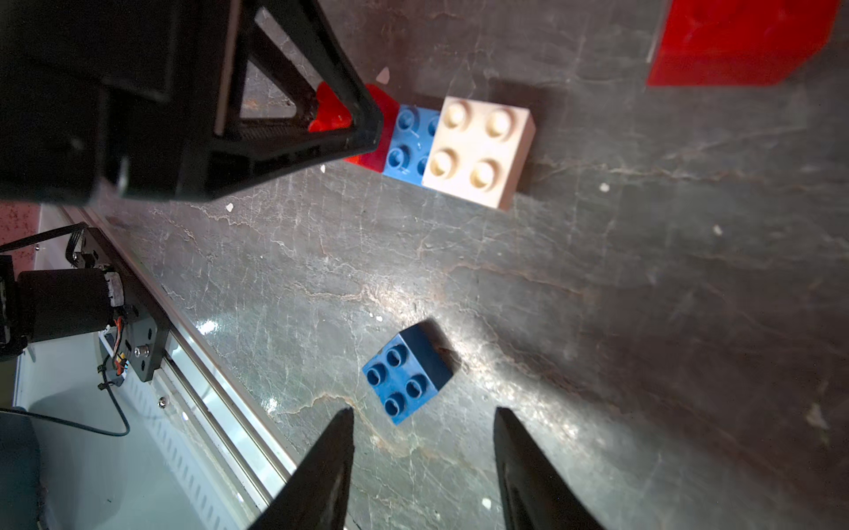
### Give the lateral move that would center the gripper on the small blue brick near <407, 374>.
left 0.7 centimetres

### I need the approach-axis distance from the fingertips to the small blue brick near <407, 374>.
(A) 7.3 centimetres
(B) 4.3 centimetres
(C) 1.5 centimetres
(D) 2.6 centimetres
(B)

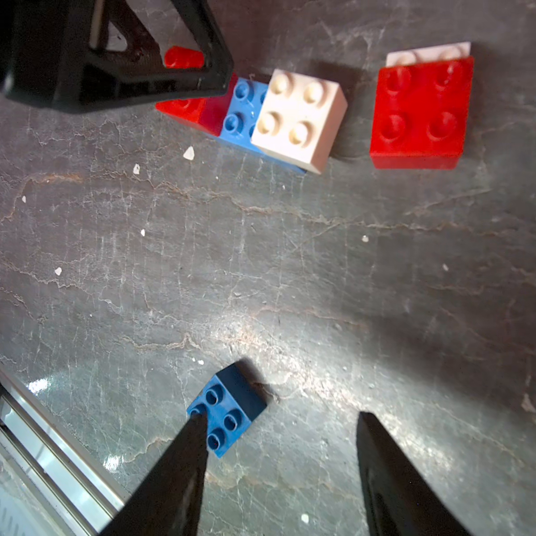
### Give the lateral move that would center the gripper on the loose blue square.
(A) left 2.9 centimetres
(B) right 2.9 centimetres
(A)

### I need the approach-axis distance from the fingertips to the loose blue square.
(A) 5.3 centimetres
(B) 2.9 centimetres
(A)

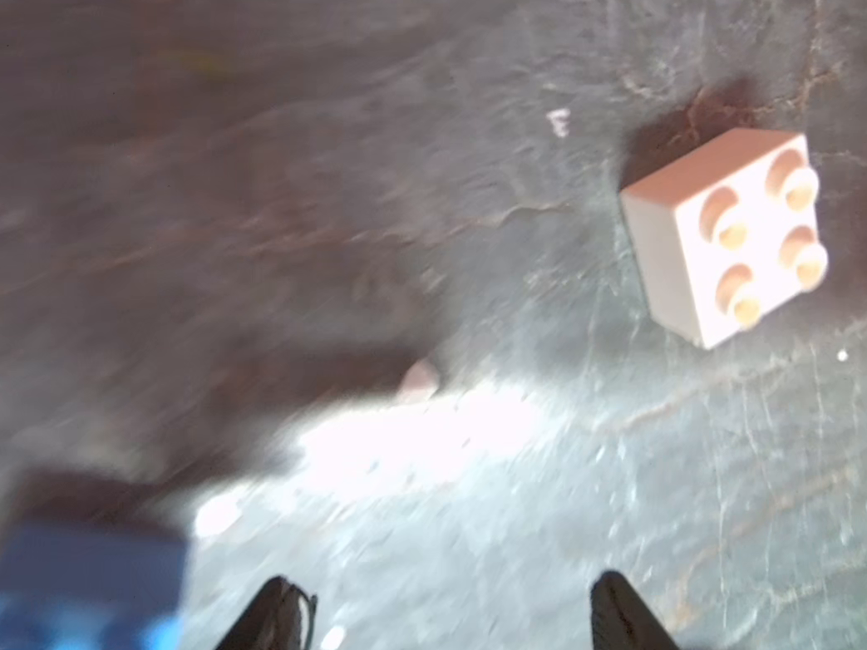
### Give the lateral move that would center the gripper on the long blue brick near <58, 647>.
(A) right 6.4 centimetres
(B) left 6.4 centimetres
(B)

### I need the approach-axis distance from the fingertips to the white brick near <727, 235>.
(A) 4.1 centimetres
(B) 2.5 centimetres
(A)

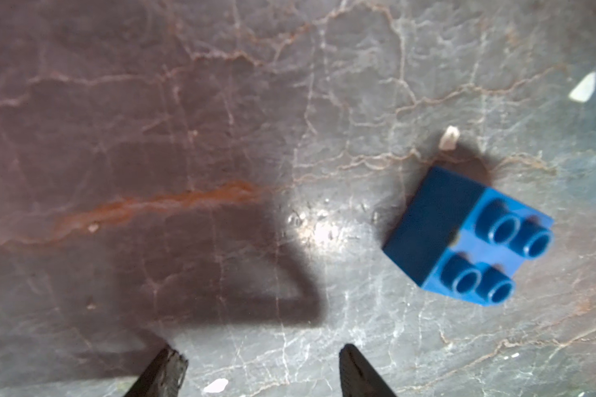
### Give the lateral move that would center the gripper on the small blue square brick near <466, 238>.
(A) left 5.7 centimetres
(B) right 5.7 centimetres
(B)

